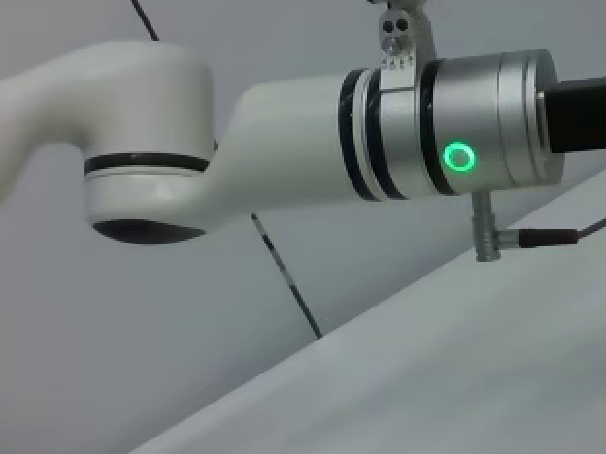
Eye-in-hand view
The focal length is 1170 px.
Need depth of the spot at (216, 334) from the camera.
about 895 mm
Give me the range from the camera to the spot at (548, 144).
about 474 mm
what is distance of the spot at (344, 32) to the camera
about 889 mm
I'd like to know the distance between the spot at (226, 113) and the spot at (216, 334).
about 166 mm
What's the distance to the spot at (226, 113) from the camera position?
about 885 mm
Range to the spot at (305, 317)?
about 922 mm
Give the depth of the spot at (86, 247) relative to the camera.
about 863 mm
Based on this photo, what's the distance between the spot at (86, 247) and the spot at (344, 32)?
about 247 mm
